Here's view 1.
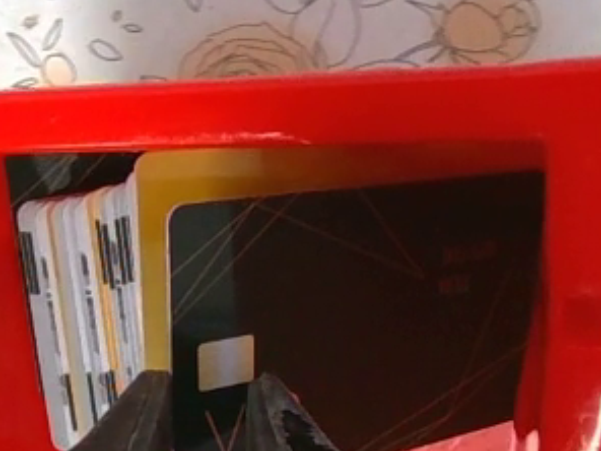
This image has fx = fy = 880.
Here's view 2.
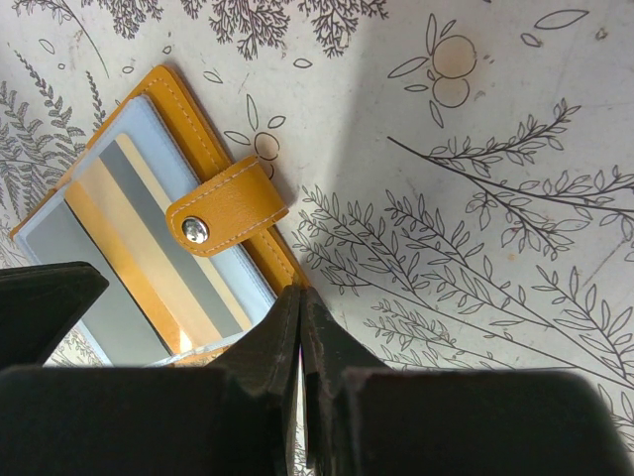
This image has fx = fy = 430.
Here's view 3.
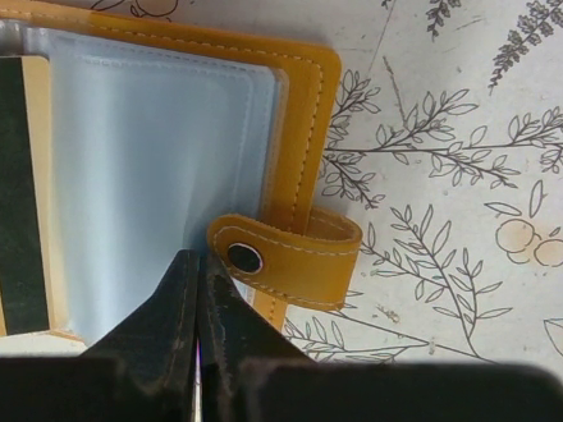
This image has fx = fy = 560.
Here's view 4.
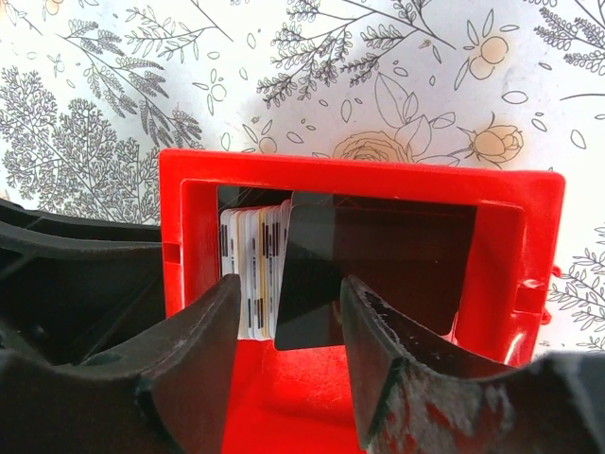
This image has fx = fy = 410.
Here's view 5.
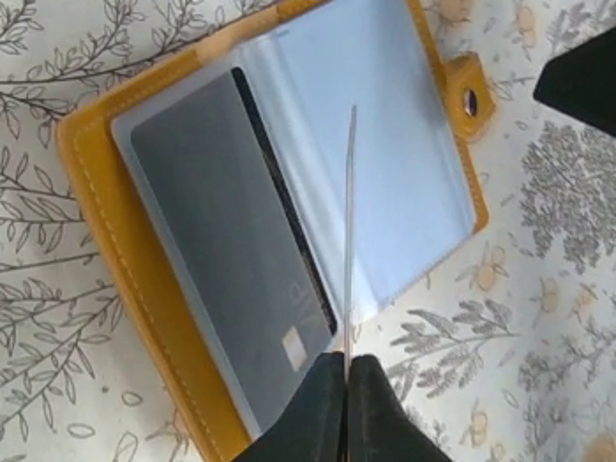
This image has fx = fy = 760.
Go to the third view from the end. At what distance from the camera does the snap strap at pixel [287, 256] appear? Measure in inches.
Around 5.2 inches

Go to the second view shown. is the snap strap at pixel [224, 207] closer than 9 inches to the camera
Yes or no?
Yes

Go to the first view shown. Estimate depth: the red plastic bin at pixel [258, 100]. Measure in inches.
Around 5.1 inches

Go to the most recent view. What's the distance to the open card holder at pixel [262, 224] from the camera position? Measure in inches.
Around 8.0 inches

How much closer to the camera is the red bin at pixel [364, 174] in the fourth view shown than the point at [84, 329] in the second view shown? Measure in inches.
3.7 inches

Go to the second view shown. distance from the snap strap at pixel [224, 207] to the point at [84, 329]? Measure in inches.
Around 5.5 inches

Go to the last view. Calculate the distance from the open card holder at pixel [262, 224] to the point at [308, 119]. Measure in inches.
Around 1.5 inches

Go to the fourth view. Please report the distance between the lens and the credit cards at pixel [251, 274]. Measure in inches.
Around 6.4 inches

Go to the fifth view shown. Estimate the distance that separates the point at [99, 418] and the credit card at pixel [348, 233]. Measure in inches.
Around 3.5 inches

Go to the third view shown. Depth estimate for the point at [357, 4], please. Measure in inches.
Around 4.8 inches

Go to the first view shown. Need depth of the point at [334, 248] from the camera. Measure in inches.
Around 5.8 inches

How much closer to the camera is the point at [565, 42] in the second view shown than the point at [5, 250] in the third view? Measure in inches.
1.9 inches

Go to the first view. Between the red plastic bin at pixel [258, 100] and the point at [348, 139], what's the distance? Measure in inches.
Around 0.6 inches

